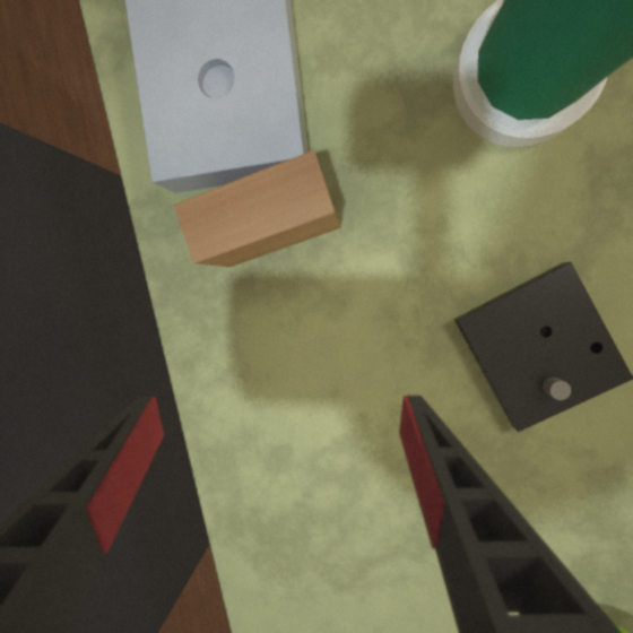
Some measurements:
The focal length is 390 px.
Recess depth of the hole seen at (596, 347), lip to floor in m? ~0.008 m
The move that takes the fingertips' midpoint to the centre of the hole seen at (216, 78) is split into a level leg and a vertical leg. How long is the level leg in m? ~0.185 m
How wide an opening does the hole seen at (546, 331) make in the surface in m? ~0.008 m
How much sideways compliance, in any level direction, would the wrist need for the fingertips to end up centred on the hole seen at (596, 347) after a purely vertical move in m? ~0.179 m
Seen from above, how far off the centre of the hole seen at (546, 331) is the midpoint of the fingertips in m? ~0.147 m
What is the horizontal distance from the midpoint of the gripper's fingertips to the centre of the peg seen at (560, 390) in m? ~0.156 m
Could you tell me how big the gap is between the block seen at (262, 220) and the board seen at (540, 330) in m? ~0.104 m
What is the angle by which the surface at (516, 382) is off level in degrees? ~0 degrees
